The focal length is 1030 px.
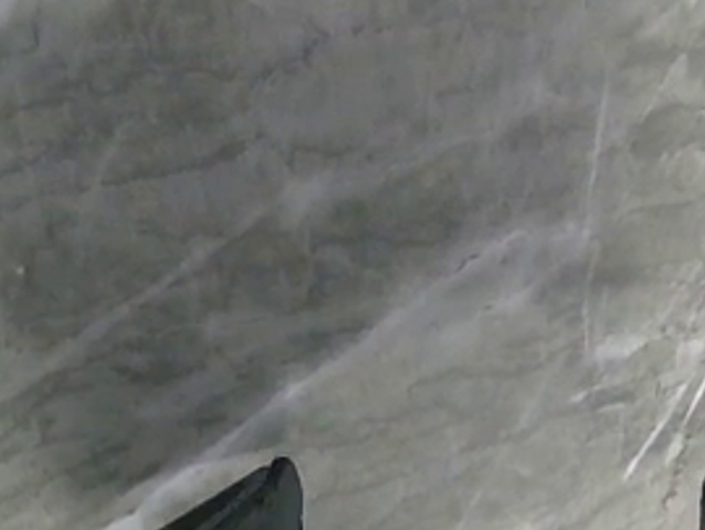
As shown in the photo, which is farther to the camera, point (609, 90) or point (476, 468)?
point (476, 468)

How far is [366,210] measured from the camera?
14.7 cm

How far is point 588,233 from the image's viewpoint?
0.536ft

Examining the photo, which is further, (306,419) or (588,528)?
(588,528)

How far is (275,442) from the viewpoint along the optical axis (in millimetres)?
163

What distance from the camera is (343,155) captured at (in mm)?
141

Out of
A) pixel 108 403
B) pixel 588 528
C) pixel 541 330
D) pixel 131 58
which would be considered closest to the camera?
pixel 131 58

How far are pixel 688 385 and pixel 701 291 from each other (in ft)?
0.07

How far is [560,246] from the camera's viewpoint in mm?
163

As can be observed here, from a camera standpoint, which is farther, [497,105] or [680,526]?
[680,526]

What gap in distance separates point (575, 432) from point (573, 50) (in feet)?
0.25

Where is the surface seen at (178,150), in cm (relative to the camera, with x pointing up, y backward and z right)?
(1.4, -13.3, -2.1)

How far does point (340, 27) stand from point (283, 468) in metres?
0.06

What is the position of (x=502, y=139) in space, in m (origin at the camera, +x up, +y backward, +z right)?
(0.018, -0.148, 0.022)

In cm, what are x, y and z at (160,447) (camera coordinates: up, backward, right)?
(-2.7, -15.6, -2.8)

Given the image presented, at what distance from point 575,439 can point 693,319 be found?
0.104 ft

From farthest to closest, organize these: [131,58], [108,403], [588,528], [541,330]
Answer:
[588,528]
[541,330]
[108,403]
[131,58]

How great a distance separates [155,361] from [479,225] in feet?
0.17

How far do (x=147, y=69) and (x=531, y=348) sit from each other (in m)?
0.08

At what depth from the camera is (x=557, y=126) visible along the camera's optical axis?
150 mm

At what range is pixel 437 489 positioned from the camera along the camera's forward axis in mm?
182

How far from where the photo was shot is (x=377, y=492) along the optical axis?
177 mm

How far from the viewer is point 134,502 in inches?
6.28
